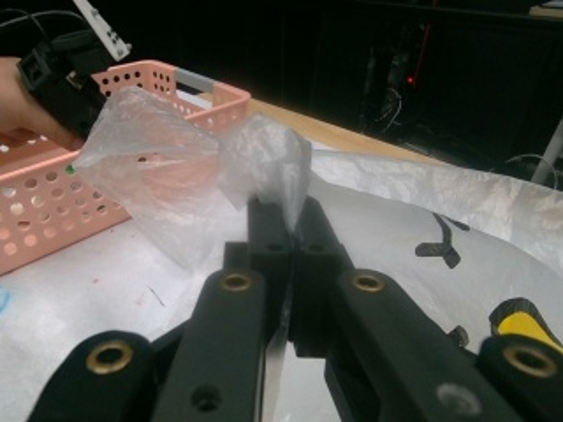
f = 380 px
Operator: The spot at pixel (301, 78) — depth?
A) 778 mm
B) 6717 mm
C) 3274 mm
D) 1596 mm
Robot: D
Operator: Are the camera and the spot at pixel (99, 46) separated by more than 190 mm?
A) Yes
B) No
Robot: A
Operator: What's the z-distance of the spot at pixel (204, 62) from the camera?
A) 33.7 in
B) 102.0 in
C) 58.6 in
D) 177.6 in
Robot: C
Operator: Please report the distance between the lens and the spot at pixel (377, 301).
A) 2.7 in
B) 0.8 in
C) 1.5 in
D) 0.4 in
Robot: A
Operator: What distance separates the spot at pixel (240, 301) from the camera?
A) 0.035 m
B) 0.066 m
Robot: B
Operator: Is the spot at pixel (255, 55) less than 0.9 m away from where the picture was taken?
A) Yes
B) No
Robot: B
